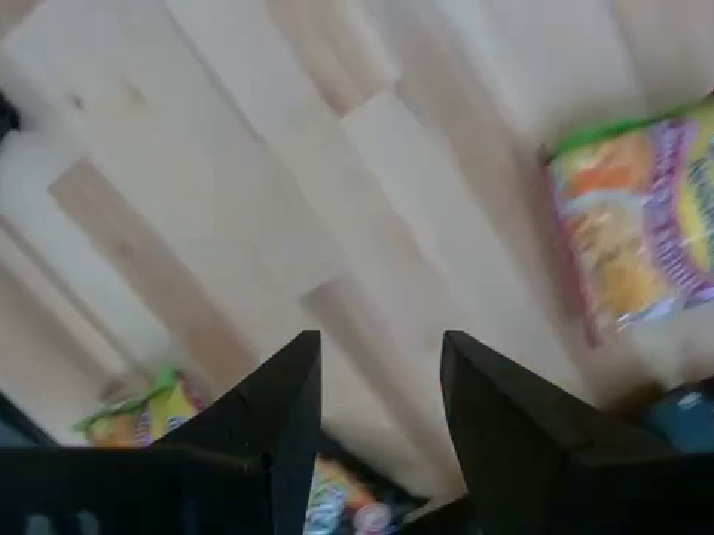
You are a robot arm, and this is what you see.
1. What distance separates the spot at (x=42, y=164) from the camera?
1: 161 mm
2: 289 mm
2
2. What's the z-distance of the spot at (x=214, y=61) from the camera?
1: 272 mm
2: 117 mm
3: 178 mm
4: 77 mm
1
3. For this image, determine the depth of the spot at (x=539, y=238).
1: 202 mm
2: 314 mm
2
4. Need depth of the spot at (x=378, y=281) from the camera.
1: 323 mm
2: 654 mm
3: 1327 mm
4: 159 mm
1
5. how much further is the spot at (x=137, y=366) than the spot at (x=214, y=28) from the cam
1: 158 mm
2: 320 mm
3: 78 mm
3
